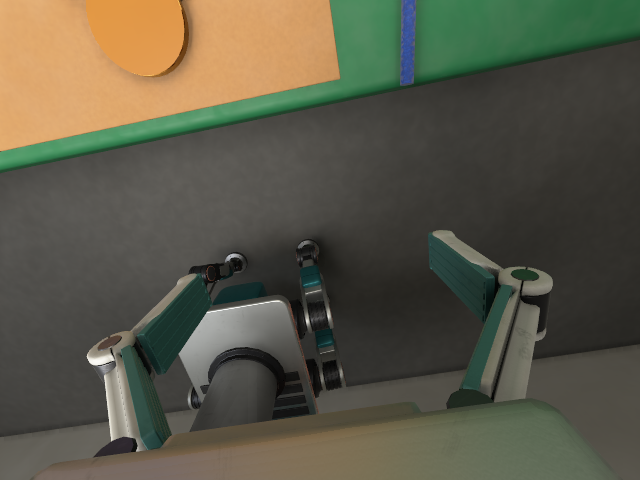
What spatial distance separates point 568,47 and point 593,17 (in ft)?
0.103

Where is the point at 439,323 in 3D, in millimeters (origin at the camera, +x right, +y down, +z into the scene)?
(589, 412, 1310)

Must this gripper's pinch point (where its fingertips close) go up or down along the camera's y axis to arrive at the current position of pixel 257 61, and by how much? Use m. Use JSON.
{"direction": "up", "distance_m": 0.223}

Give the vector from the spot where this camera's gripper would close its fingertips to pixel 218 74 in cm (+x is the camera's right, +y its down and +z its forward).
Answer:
(-11.5, -21.1, 13.7)

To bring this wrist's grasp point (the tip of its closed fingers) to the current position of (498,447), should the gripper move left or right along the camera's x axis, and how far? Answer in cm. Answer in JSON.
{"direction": "right", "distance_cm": 2.9}

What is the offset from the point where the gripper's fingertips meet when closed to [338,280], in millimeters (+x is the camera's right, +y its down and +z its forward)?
(88, 167, 1050)

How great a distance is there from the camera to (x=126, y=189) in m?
1.069

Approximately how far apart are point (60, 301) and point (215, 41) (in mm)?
1545

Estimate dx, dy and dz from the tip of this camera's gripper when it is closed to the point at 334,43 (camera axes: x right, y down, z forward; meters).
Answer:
(0.019, -0.240, 0.127)

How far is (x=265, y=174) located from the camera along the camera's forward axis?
3.453ft

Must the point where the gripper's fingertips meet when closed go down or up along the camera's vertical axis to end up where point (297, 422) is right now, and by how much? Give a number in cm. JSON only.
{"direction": "down", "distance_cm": 1.8}

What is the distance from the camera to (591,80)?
94.7cm

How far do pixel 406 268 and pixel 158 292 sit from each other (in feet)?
3.772

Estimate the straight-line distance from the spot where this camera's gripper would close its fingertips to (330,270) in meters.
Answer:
1.040

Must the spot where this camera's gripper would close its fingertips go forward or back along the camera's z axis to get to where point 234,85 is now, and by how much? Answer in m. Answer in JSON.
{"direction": "forward", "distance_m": 0.141}

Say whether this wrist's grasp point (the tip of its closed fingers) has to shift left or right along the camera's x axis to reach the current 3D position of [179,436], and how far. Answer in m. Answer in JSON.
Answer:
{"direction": "left", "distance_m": 0.027}

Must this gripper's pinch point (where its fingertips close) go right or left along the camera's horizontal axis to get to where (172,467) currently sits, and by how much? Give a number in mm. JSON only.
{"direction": "left", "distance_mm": 22}

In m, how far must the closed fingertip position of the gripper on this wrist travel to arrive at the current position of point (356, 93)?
0.252

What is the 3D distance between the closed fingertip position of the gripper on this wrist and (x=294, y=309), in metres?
0.559

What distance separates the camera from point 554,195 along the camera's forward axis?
1.091 meters
